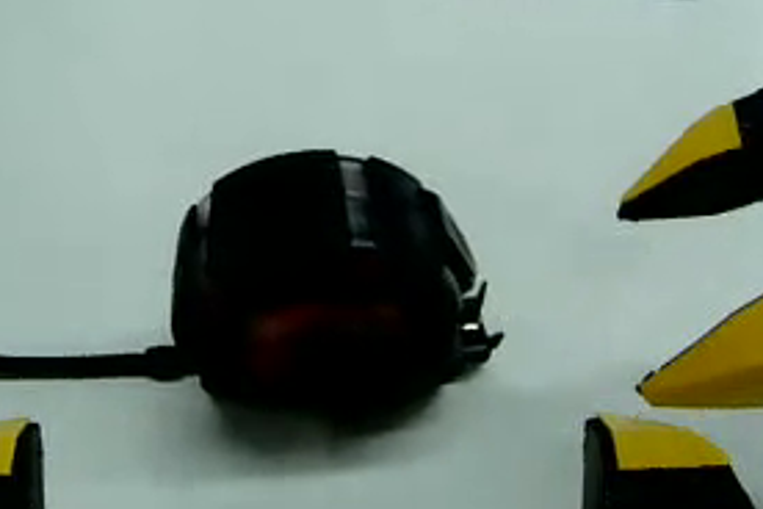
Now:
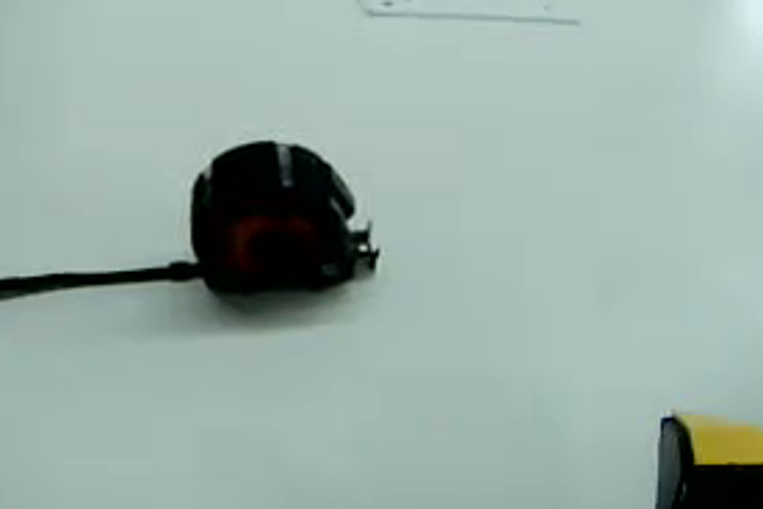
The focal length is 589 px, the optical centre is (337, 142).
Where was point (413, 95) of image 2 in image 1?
[514, 77]
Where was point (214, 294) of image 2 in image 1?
[220, 404]
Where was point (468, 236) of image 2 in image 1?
[617, 294]
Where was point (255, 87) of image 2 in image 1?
[295, 61]
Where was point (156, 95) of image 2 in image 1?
[153, 71]
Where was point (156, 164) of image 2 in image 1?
[142, 174]
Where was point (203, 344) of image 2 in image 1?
[200, 497]
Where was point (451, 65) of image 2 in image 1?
[556, 39]
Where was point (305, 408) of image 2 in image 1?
out of view
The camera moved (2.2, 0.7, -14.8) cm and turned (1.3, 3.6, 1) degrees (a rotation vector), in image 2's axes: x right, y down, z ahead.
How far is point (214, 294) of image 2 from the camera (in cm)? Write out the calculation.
Match in image 1: (220, 404)
Lens distortion: too large to triangulate
Depth by eye: about 32.7 cm
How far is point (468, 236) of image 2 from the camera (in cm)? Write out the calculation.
Match in image 1: (617, 294)
Lens distortion: too large to triangulate
Depth by eye: about 38.7 cm
